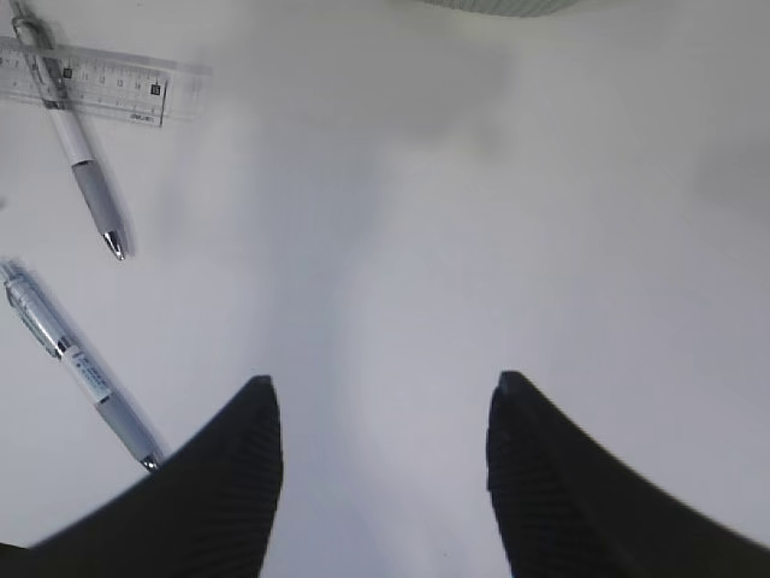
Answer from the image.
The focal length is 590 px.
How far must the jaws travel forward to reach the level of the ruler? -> Approximately 22.7 centimetres.
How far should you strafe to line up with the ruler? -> Left 13.5 centimetres.
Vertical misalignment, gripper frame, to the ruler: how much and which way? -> Up 3.1 centimetres.
